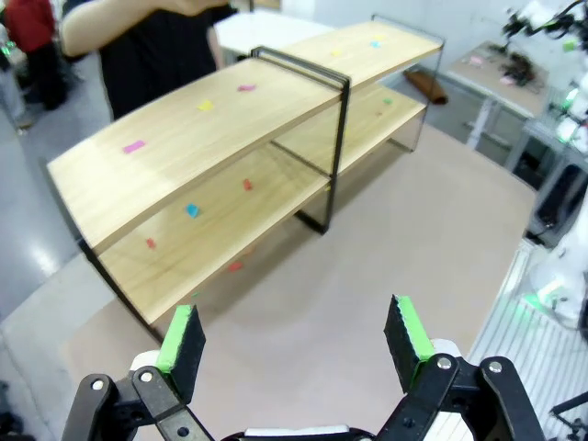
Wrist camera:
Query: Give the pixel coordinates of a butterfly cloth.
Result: There isn't a butterfly cloth in this view.
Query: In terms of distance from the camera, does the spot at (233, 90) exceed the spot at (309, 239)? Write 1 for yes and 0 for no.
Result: 0
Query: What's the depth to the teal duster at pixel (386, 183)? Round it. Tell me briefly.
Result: The camera can't see the teal duster from here.
